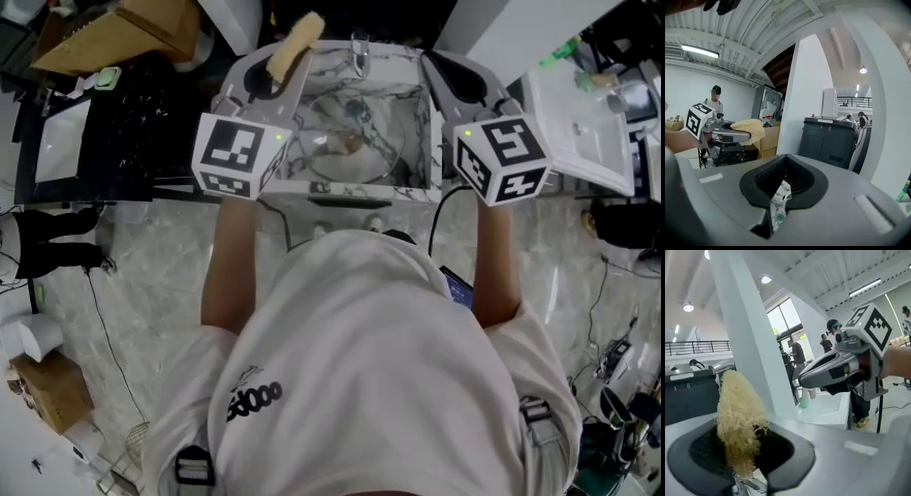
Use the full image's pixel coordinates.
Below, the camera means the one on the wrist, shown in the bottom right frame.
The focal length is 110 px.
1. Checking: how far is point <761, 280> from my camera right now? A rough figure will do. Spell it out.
Eleven feet
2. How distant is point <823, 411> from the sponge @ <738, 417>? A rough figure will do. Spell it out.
Three feet
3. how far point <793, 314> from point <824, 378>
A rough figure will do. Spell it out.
Nineteen feet
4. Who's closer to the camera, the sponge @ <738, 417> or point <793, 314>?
The sponge @ <738, 417>
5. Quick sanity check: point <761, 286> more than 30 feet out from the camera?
No
